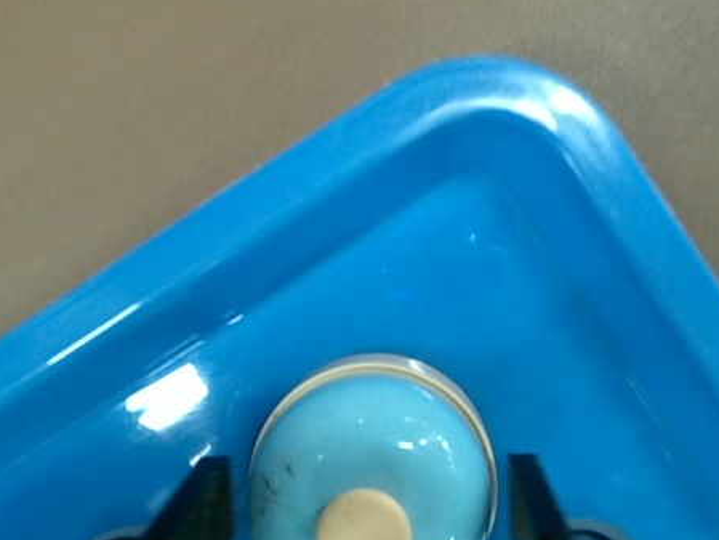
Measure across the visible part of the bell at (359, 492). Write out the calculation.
Actual size ≈ 5.7 cm
Edge pixels: (250, 492), (495, 492)
Size in the image = 495 - 250 = 245 px
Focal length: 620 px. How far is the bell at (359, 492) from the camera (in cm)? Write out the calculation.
Depth = focal length · actual size / size in the image = 620 · 5.7 / 245 = 14.4 cm
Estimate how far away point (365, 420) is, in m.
0.138
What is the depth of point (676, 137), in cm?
17.4
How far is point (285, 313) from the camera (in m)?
0.172
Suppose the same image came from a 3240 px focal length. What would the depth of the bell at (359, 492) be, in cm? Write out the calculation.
Depth = focal length · actual size / size in the image = 3240 · 5.7 / 245 = 75.4 cm
